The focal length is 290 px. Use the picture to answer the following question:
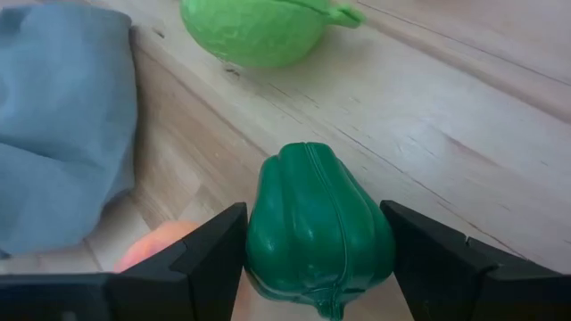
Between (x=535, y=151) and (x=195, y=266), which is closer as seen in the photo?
(x=195, y=266)

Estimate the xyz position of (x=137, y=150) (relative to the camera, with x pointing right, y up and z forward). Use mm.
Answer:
(-96, 8, 187)

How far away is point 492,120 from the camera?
0.107 meters

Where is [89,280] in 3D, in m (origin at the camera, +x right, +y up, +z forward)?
(-0.024, -0.014, 0.035)

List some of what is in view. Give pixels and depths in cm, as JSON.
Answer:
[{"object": "dark green toy pepper", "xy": [318, 226], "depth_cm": 8.0}]

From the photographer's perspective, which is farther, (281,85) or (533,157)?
(281,85)

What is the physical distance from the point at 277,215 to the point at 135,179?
0.134 meters

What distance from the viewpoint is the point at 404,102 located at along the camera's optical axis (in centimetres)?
12.2

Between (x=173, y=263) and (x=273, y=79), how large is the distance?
11.3 cm

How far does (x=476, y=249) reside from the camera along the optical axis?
0.218 feet

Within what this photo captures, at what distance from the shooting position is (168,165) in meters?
0.173

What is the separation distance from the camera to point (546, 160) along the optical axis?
98 millimetres

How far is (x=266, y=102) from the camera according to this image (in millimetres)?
152

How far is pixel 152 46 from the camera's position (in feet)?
0.663

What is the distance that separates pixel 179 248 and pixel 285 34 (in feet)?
0.299

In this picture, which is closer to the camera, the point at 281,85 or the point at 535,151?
the point at 535,151

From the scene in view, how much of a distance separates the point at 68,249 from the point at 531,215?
0.840ft

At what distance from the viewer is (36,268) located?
8.18 inches
